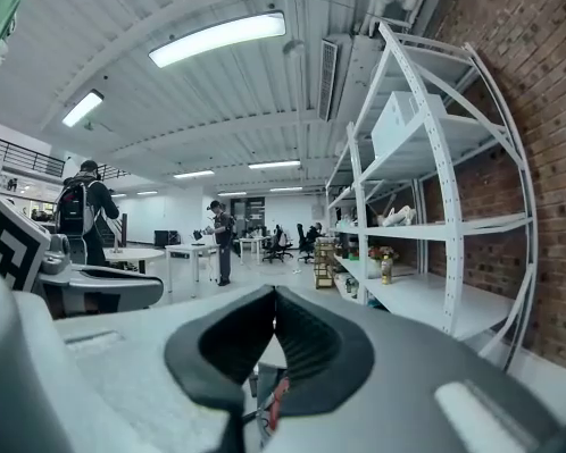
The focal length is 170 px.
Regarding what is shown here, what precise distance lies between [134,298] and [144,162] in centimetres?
529.0

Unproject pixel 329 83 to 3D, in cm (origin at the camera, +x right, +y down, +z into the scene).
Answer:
(52.8, -154.8, 146.0)

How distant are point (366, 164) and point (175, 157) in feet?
14.204

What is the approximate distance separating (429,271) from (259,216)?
4.855m

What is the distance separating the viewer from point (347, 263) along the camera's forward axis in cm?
203.0

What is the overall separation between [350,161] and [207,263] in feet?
14.590

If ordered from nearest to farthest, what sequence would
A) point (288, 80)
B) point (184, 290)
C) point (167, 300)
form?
point (288, 80) < point (167, 300) < point (184, 290)

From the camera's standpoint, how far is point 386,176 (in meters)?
1.201

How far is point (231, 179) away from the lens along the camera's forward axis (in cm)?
502.1

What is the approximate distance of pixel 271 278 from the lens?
3.571 m

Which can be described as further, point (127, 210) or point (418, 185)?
point (127, 210)

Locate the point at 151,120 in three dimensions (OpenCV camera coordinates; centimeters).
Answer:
(-231.3, -179.0, 217.2)

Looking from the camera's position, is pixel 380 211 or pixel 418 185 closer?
pixel 418 185

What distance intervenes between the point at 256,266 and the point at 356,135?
13.895 ft

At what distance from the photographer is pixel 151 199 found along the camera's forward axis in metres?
4.970

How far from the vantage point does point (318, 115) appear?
2161 millimetres

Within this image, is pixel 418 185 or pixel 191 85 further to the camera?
pixel 191 85

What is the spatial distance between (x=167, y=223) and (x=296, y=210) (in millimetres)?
4342

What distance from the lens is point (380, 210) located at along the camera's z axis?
2.189m

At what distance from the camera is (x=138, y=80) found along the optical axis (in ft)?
4.139

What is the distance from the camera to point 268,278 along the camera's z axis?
3572 millimetres

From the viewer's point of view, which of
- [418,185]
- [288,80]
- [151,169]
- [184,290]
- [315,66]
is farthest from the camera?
[151,169]

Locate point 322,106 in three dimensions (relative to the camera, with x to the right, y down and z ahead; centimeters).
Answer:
(54.5, -159.1, 192.1)
